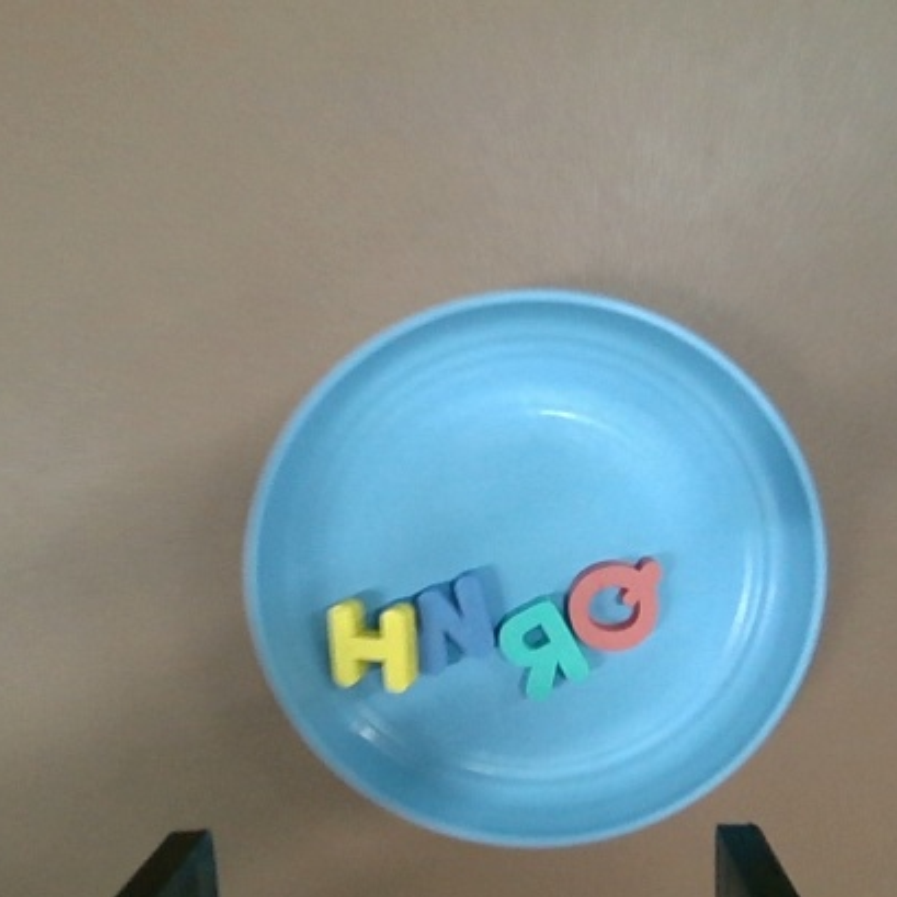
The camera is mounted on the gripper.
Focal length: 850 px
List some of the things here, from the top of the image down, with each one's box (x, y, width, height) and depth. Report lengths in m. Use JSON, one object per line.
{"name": "blue plate", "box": [246, 289, 581, 558], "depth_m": 0.300}
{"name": "blue letter N", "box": [417, 572, 79, 101], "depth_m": 0.311}
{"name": "yellow letter H", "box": [327, 599, 92, 94], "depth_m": 0.303}

